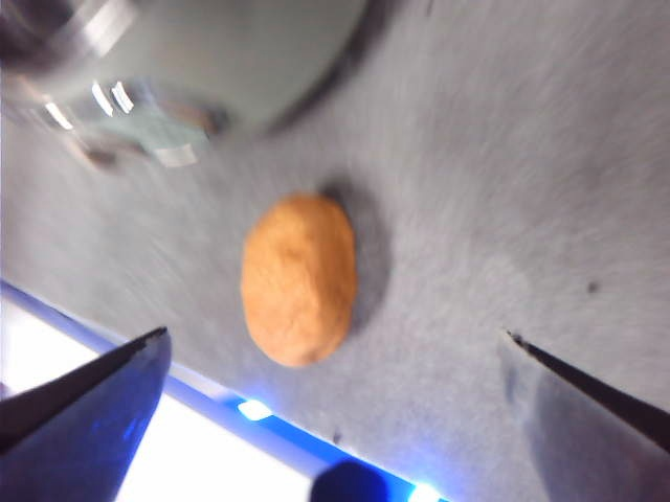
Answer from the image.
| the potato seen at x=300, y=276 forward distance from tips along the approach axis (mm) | 103 |
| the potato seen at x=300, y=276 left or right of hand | left |
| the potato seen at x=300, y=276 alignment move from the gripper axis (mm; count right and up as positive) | (-21, -27) |
